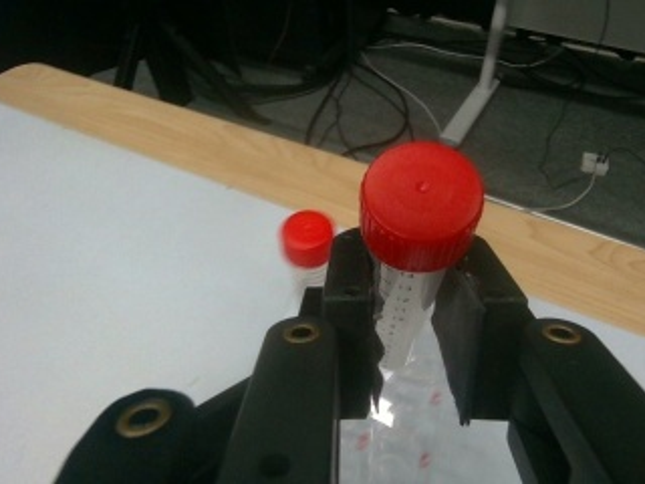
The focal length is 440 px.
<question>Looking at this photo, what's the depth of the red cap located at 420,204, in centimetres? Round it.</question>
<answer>approximately 6 centimetres</answer>
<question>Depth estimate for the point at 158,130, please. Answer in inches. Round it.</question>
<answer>approximately 19 inches</answer>
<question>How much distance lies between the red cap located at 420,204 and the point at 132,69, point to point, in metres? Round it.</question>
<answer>approximately 1.62 metres</answer>
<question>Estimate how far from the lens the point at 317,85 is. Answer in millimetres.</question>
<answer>approximately 1661 millimetres</answer>
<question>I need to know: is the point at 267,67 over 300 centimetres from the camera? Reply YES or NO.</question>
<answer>NO</answer>
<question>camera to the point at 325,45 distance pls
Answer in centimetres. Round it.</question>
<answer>approximately 155 centimetres</answer>
